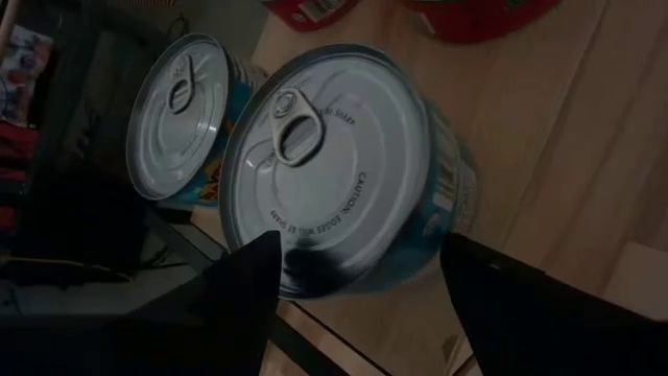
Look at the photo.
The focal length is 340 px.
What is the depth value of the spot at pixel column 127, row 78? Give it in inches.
79.7 inches

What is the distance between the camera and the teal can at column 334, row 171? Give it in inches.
4.1 inches

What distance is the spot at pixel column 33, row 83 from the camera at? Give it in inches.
71.2 inches

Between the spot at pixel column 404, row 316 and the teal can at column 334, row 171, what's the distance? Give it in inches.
3.2 inches

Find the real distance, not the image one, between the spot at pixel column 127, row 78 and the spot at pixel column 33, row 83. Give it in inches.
17.4 inches

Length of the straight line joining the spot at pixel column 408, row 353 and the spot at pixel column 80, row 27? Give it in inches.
93.0 inches

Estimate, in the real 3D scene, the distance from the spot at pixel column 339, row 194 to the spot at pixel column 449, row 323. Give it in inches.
3.0 inches

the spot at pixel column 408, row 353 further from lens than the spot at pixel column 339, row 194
Yes

